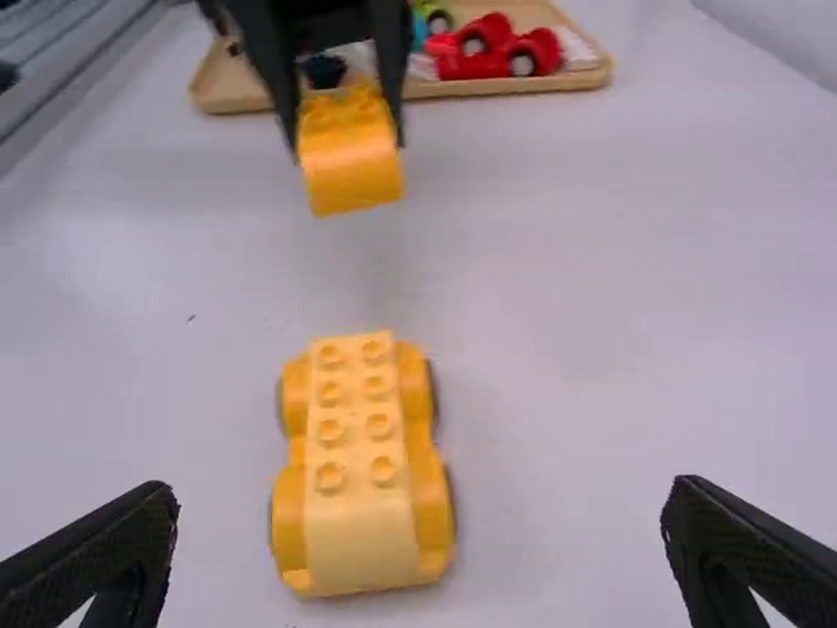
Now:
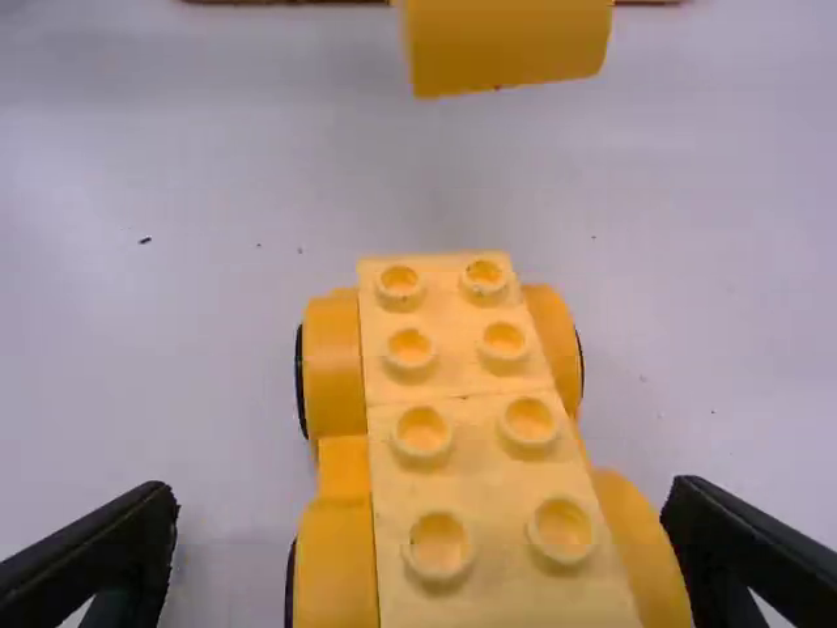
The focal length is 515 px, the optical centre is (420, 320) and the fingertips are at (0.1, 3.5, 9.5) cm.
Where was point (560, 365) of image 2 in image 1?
[411, 395]
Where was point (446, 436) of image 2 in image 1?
[341, 431]
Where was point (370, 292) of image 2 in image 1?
[314, 360]
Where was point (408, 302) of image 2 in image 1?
[331, 366]
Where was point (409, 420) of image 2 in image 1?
[324, 425]
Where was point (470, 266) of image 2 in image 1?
[365, 344]
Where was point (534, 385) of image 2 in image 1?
[385, 406]
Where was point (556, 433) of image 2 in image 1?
[391, 428]
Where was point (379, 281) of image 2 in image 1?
[318, 355]
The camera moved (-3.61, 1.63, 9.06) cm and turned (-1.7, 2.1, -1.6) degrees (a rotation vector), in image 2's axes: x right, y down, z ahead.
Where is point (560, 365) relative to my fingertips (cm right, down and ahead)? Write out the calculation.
Same point in image 1: (411, 395)
Lens distortion: small
Without the rotation = (411, 395) rotated by (1.7, -2.1, 1.6) degrees = (390, 379)
Shift in x = 390 - 560 = -170 px
Pixels from centre = 390 - 420 = -30 px
Depth = (focal length · move right - pixels from centre · move ahead) / shift = (515 · (-3.61) - (-30) · 9.06) / (-170) = (-1859.15 - (-271.8)) / (-170) = -1587.35 / (-170) = 9.3 cm
Right of the camera = (x - centre x) · depth / focal length = (560 - 420) · 9.3 / 515 = 2.5 cm
Down from the camera = (y - centre y) · depth / focal length = (365 - 320) · 9.3 / 515 = 0.8 cm
From the fingertips = (right, down, depth) - fingertips = (2.5, 0.8, 9.3) - (0.1, 3.5, 9.5) = (2.4, -2.7, -0.2) cm
Would the fingertips close on that exact spot? no
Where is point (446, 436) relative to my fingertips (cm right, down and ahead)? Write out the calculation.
Same point in image 1: (341, 431)
Lens distortion: small
Without the rotation = (341, 431) rotated by (1.7, -2.1, 1.6) degrees = (319, 413)
Shift in x = 319 - 446 = -127 px
Pixels from centre = 319 - 420 = -101 px
Depth = (focal length · move right - pixels from centre · move ahead) / shift = (515 · (-3.61) - (-101) · 9.06) / (-127) = (-1859.15 - (-915.06)) / (-127) = -944.09 / (-127) = 7.4 cm
Right of the camera = (x - centre x) · depth / focal length = (446 - 420) · 7.4 / 515 = 0.4 cm
Down from the camera = (y - centre y) · depth / focal length = (436 - 320) · 7.4 / 515 = 1.7 cm
From the fingertips = (right, down, depth) - fingertips = (0.4, 1.7, 7.4) - (0.1, 3.5, 9.5) = (0.3, -1.8, -2.1) cm
Would the fingertips close on that exact spot? no
